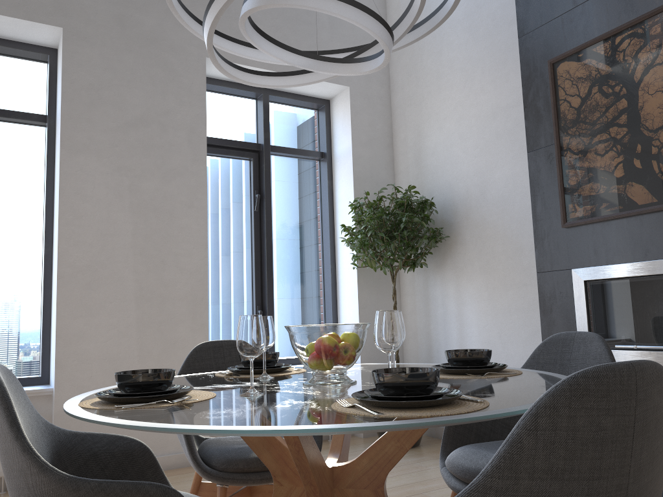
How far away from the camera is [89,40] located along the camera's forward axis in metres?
3.98

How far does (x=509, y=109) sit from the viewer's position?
4052 mm

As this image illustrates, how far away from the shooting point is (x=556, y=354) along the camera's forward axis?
2266 mm

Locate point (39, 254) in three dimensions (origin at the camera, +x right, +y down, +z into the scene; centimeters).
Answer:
(-207, 4, 407)

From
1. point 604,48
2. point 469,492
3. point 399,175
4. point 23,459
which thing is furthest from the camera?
point 399,175

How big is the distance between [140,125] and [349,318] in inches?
89.7

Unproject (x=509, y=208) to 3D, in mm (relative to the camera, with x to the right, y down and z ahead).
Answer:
(1246, -279, 4025)

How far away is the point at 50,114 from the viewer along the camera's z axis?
4.11m

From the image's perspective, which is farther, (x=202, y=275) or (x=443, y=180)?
(x=443, y=180)

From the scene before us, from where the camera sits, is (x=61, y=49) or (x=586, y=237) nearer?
(x=586, y=237)

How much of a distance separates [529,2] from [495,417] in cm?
313

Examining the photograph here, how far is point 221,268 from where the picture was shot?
15.6 feet

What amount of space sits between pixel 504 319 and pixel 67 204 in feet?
10.1

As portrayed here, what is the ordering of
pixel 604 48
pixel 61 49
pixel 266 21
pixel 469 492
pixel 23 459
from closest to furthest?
pixel 469 492 → pixel 23 459 → pixel 604 48 → pixel 61 49 → pixel 266 21

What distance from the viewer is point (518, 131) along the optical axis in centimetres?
398

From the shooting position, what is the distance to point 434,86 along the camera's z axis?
4.76m

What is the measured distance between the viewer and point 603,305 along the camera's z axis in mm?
3043

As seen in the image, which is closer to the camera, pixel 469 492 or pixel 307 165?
pixel 469 492

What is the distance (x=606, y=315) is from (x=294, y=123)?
324 centimetres

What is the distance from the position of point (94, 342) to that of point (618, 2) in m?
3.68

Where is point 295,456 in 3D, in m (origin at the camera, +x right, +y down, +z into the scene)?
(-0.09, 0.55, 1.51)

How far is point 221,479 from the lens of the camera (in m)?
2.13

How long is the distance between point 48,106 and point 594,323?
3.86m
